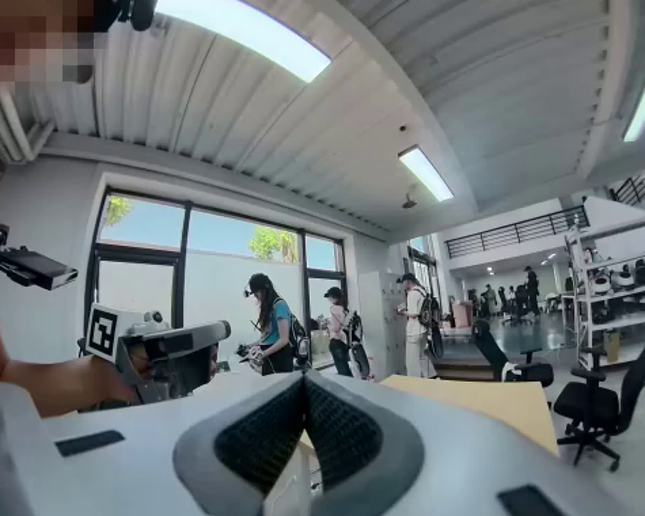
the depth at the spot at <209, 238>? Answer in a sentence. The depth of the spot at <209, 238> is 2268 mm.
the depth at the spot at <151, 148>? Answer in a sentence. The depth of the spot at <151, 148> is 1539 mm.
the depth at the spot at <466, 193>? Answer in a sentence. The depth of the spot at <466, 193> is 2607 mm.
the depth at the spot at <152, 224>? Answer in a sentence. The depth of the spot at <152, 224> is 1817 mm.
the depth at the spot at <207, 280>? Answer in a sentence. The depth of the spot at <207, 280> is 2152 mm.
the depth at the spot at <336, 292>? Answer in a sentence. The depth of the spot at <336, 292> is 2805 mm.
